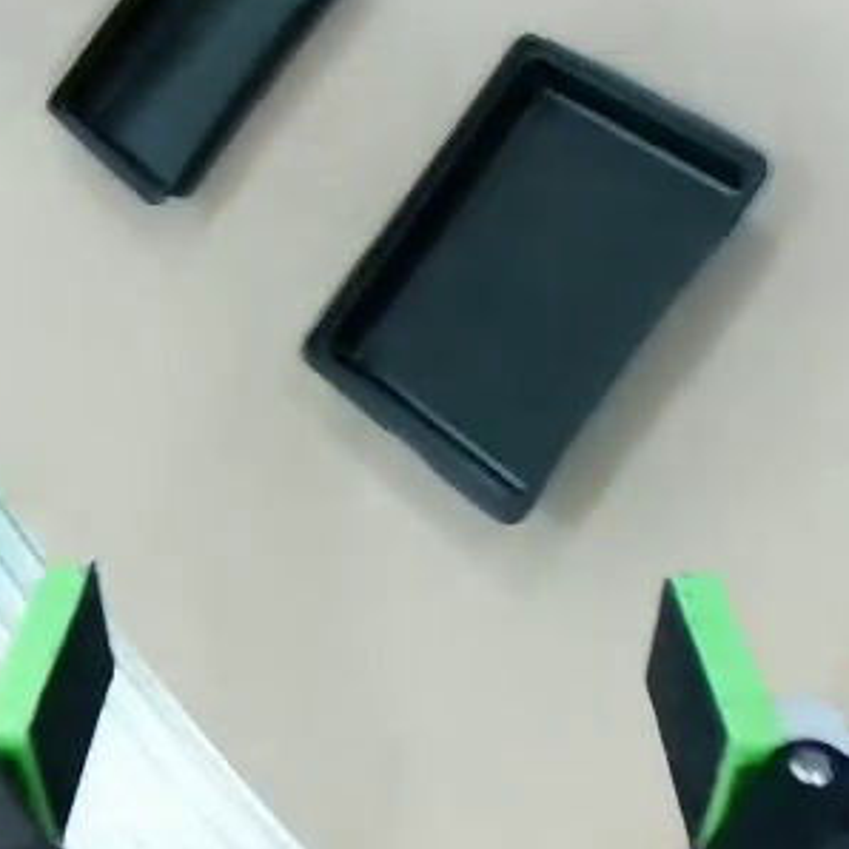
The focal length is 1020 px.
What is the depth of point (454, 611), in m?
0.441
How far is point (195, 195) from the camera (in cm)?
57.7
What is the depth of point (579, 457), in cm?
43.6
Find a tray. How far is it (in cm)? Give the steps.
Location: (576, 198)
Edge pixels: (406, 440), (652, 94)
Size in pixels = √((652 - 406)² + (440 - 94)²) = 425 px
True size ≈ 18.9 cm
Depth = focal length × true size / size in pixels = 1020 × 18.9 / 425 = 45.4 cm
